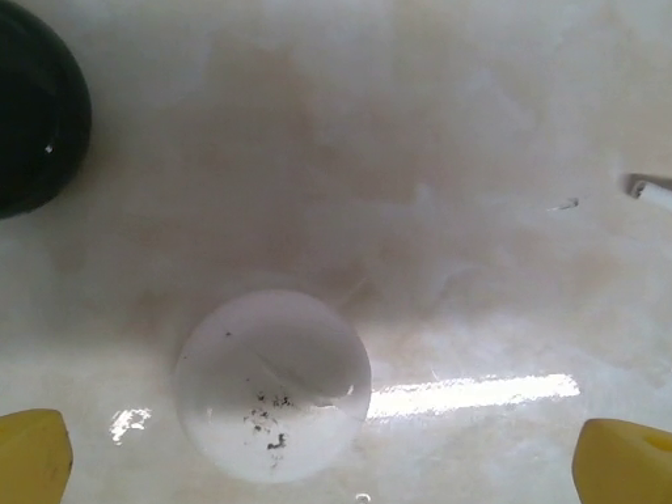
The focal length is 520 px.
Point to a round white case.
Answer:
(273,382)

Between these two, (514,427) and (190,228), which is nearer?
(190,228)

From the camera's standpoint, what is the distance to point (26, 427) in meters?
0.084

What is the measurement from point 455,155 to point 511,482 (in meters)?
0.102

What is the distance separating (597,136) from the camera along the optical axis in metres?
0.149

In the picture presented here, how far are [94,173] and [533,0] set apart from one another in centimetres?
12.5

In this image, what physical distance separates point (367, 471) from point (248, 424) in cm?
4.8

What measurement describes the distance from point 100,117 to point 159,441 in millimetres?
88

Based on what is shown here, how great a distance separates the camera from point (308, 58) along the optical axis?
0.132 meters

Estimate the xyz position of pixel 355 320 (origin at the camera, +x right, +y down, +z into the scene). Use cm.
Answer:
(0.5, 1.9, 14.5)

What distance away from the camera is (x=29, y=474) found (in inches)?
3.27

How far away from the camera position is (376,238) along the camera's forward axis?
5.60 inches

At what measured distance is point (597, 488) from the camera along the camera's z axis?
8.5 centimetres

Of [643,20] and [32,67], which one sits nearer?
[32,67]

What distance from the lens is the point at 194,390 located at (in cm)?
12.3

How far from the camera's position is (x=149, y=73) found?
126mm

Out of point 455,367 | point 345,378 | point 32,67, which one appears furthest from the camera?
point 455,367

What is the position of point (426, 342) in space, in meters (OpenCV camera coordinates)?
(0.026, 0.026, 0.149)
